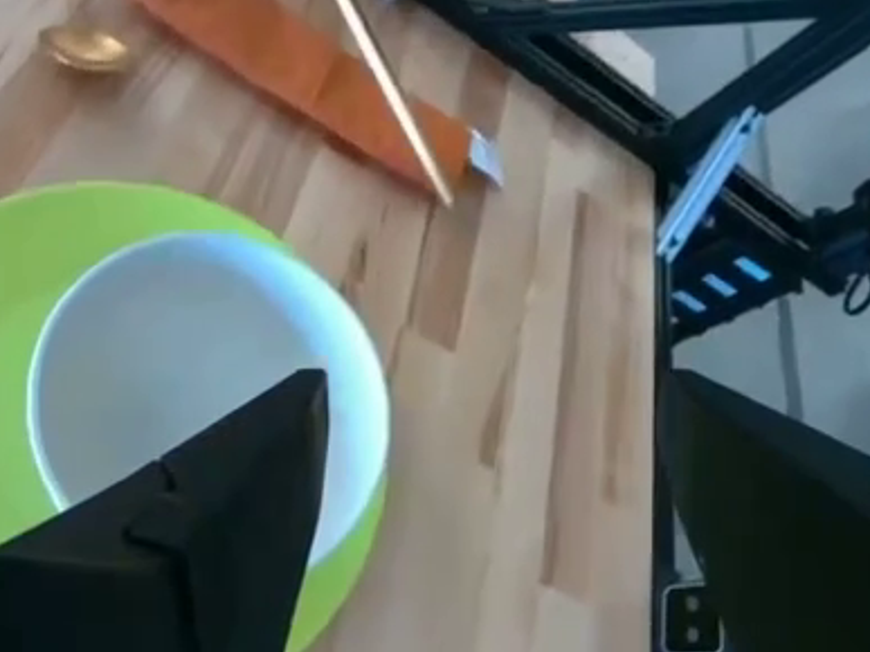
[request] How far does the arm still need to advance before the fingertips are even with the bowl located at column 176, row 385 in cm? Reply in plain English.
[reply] Ignoring sideways offset, the bowl located at column 176, row 385 is ahead of the fingertips along the gripper's axis by 20.7 centimetres.
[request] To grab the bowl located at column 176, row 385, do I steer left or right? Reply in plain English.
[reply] The side of the gripper that the bowl located at column 176, row 385 is on is the left.
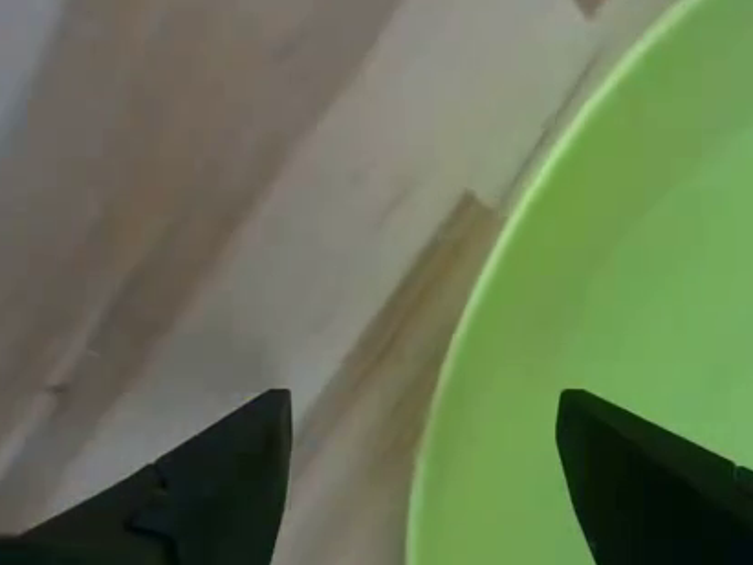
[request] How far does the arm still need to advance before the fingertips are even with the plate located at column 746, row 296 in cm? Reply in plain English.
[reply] Ignoring sideways offset, the plate located at column 746, row 296 is ahead of the fingertips along the gripper's axis by 3.5 centimetres.
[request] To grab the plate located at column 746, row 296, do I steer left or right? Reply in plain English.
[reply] The side of the gripper that the plate located at column 746, row 296 is on is the right.
